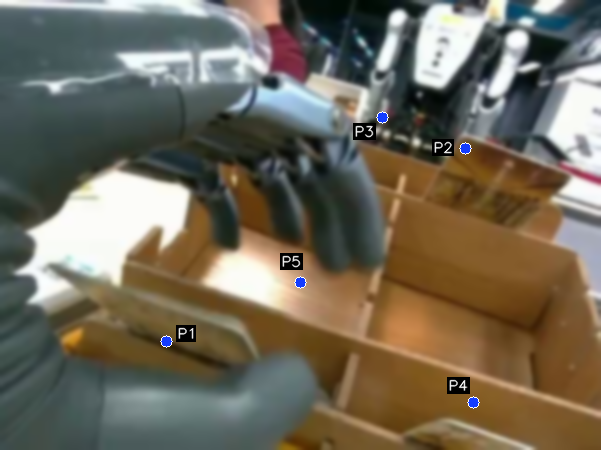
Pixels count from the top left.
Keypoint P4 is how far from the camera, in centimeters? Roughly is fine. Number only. 14
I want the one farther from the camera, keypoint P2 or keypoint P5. keypoint P5
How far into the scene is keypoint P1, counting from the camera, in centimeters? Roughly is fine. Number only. 14
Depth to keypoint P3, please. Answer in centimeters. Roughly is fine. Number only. 205
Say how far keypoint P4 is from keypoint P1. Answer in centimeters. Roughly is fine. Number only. 11
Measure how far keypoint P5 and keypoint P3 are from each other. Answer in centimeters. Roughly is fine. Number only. 196
